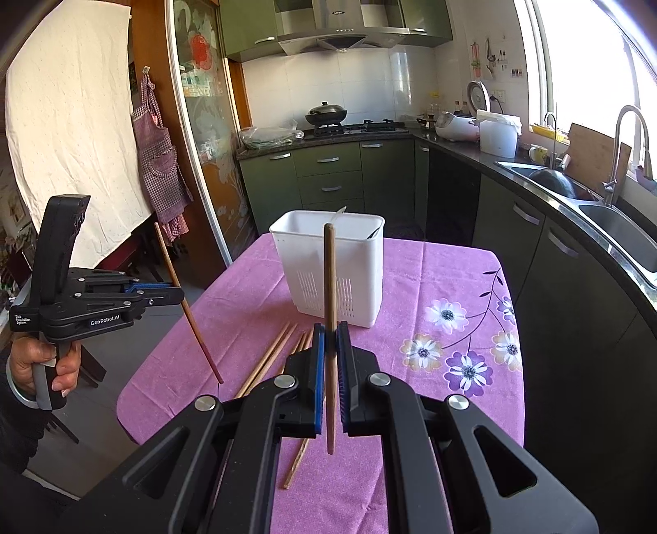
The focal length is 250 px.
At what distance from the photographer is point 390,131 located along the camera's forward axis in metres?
1.599

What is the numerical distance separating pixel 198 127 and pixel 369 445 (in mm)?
1582

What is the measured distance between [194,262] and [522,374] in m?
1.771

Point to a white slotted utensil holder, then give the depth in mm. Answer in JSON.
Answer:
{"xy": [359, 272], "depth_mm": 308}

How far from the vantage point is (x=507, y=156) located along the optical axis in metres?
0.914

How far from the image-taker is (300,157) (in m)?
1.657

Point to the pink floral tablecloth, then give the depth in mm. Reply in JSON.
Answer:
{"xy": [431, 279], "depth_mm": 439}

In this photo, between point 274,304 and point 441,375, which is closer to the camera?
point 441,375

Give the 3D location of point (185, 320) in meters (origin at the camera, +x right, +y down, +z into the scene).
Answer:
(-0.276, 0.096, 0.436)

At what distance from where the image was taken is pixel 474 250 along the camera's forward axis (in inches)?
19.35

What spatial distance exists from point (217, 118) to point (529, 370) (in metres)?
2.106

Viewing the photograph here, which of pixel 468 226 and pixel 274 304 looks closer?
pixel 274 304

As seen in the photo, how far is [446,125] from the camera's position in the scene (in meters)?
1.174

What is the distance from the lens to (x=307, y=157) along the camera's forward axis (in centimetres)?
166.1

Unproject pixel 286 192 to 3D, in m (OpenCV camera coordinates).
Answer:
(-0.300, -0.590, 1.822)

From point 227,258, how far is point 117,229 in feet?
2.343

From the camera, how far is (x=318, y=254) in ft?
1.033

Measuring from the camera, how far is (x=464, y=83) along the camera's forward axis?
51.23 inches

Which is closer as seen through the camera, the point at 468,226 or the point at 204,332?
the point at 204,332

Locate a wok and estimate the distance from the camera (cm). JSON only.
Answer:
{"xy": [327, 113], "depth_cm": 159.7}
